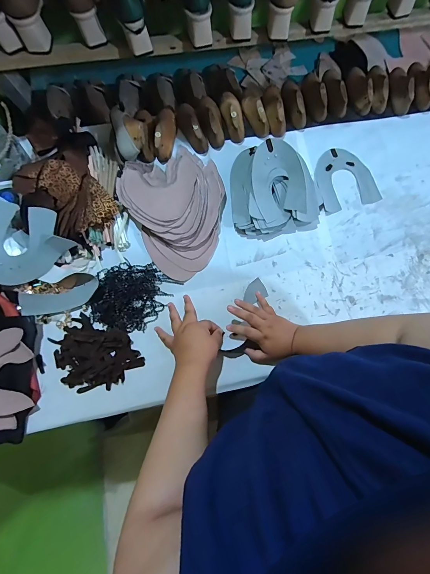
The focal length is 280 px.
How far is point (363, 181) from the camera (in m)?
0.697
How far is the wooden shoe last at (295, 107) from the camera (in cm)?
71.4
